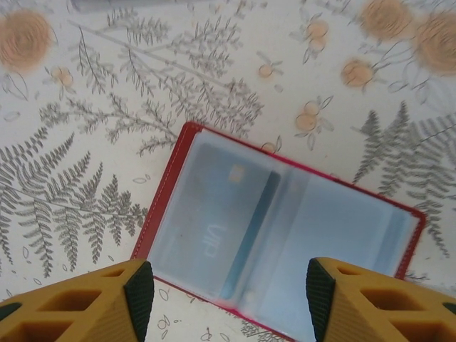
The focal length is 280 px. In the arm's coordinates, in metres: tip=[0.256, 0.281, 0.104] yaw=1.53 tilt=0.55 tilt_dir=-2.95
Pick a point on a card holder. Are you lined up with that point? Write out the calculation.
Card holder: pixel (278, 235)
Going straight down, the gripper lands at: (248, 235)
Offset right in the picture ~ 0.018 m
Offset up in the picture ~ 0.000 m
Picture right, in the arm's axes = (cos(yaw), sin(yaw)) = (cos(1.53), sin(1.53)) = (0.041, 0.999)
Picture up, in the arm's axes = (-sin(yaw), cos(yaw)) = (-0.999, 0.041)
Move = offset right * picture right + offset up * picture up = 0.018 * (0.041, 0.999) + 0.000 * (-0.999, 0.041) = (0.001, 0.018) m
Goal = tip + move = (0.256, 0.281) + (0.001, 0.018) = (0.257, 0.299) m
Distance to move = sqrt(0.001**2 + 0.018**2) = 0.018 m
Lined up (within 0.02 m)? 0.018 < 0.02, so yes
